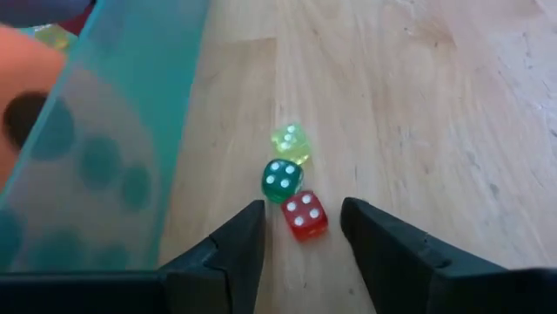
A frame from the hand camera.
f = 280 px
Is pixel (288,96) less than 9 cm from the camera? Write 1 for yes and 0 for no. 0
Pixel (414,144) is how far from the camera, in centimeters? about 11.0 cm
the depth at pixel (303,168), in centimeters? about 11.5 cm
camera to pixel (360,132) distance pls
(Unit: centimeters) about 11.8 cm
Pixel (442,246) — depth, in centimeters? about 6.8 cm
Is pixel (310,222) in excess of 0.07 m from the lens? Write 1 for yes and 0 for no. 1
